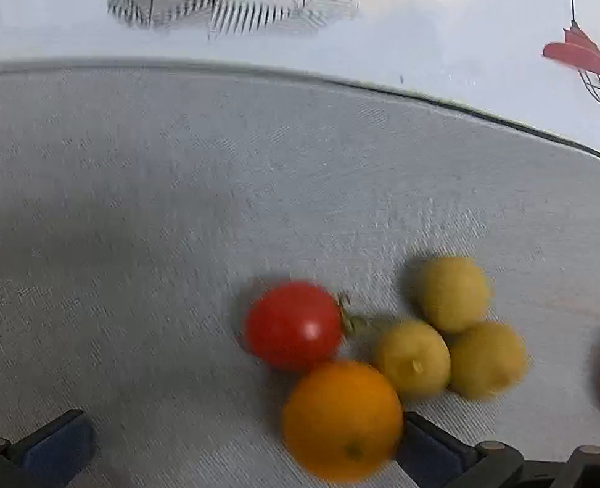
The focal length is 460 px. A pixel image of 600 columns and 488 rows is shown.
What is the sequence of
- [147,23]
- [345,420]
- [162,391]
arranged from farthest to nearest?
1. [147,23]
2. [162,391]
3. [345,420]

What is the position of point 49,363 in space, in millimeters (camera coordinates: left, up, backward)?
(87, -40, -138)

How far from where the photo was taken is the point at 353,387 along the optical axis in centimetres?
12.5

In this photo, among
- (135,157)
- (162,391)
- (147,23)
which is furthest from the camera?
(147,23)

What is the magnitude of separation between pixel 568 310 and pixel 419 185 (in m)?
0.08

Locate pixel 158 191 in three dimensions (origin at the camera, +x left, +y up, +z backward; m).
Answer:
(0.052, 0.020, -0.165)

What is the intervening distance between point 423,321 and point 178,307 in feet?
0.28

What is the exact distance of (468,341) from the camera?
14.5cm

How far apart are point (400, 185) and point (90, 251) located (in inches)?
4.70

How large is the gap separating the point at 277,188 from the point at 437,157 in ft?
0.23

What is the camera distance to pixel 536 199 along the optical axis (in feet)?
0.60

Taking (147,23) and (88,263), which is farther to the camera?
(147,23)

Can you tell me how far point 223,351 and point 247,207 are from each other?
5.3 centimetres

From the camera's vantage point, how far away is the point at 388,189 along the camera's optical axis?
0.17 meters

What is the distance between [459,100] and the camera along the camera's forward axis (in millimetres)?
196

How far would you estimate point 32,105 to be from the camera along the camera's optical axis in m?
0.17

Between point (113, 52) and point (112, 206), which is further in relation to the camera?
point (113, 52)

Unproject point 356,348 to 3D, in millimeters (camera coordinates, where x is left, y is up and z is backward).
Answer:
(-19, -35, -152)

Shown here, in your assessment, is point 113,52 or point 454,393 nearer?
point 454,393

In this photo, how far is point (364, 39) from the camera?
201 millimetres

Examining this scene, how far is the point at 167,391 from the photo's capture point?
14.1cm

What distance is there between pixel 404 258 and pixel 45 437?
0.431 feet

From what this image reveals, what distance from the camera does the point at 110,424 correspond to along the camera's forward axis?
13.4 centimetres
